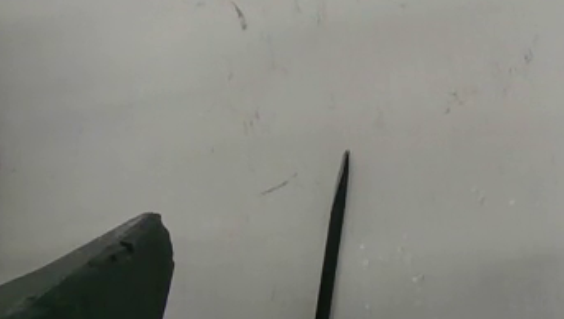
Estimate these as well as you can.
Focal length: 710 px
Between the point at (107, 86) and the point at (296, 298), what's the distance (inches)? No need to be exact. Somewhere around 4 inches.
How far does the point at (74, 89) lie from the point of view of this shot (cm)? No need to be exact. The point at (74, 89) sits about 27 centimeters away.
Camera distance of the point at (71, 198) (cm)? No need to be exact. Depth: 26 centimeters.
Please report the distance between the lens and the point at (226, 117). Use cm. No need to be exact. Its depth is about 25 centimeters.
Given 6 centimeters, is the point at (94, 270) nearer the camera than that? no
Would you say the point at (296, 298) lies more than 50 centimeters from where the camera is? no
